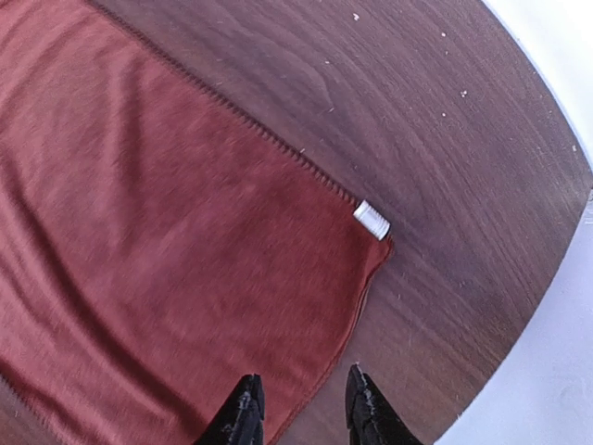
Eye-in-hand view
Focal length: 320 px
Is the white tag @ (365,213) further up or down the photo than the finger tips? Up
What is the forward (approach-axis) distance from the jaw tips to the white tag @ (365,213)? Around 12.5 cm
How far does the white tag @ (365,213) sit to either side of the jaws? 4.0 cm to the right
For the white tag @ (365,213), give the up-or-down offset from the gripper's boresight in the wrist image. 1.0 cm up
